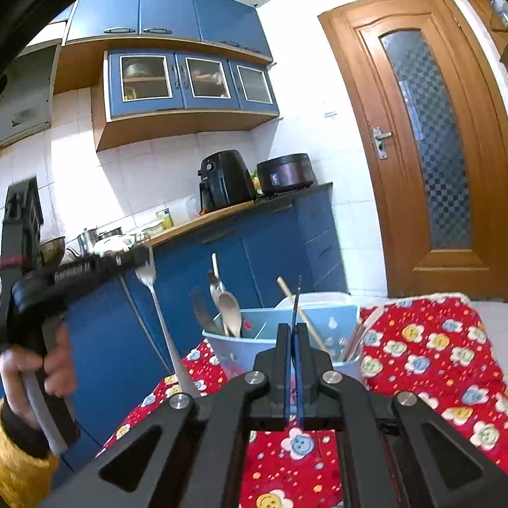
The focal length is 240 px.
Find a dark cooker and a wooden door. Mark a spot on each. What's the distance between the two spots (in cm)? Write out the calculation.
Dark cooker: at (286, 172), depth ≈ 124.7 cm
Wooden door: at (426, 152), depth ≈ 102.4 cm
Difference across the image ≈ 74.7 cm
Depth difference = 124.7 - 102.4 = 22.3 cm
Total distance = √(difference across the image² + depth difference²) = √(74.7² + 22.3²) = 78.0 cm
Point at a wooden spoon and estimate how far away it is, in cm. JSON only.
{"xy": [230, 306], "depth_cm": 32.0}
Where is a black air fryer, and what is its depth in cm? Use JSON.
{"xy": [223, 180], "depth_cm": 103.9}
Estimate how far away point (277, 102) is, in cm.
136.4
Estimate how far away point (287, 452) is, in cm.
23.0
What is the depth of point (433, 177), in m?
1.06
